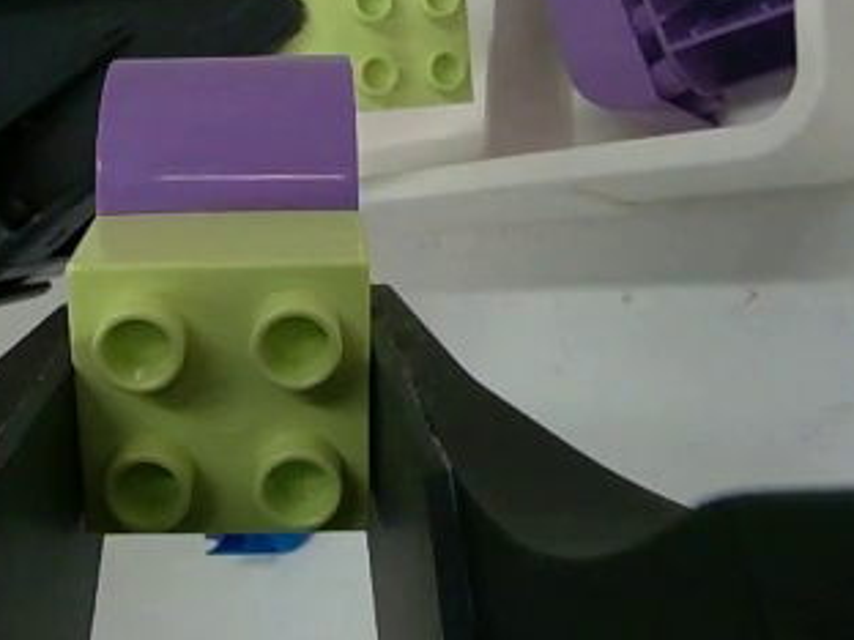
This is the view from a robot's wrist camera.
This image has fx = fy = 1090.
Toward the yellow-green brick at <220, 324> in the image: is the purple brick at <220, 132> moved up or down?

down

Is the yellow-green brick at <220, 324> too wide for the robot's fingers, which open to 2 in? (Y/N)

N

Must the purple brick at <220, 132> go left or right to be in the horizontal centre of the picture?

right

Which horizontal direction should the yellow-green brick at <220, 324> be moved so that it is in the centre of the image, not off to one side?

right

